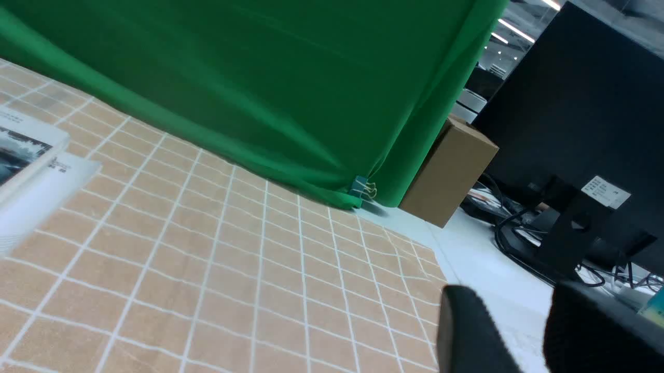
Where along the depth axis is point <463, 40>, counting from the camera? About 0.509 m
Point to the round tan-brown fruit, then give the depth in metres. I can't see the round tan-brown fruit here.
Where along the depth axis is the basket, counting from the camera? I don't see any basket in this image.
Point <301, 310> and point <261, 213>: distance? About 0.127 m
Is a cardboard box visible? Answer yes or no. Yes
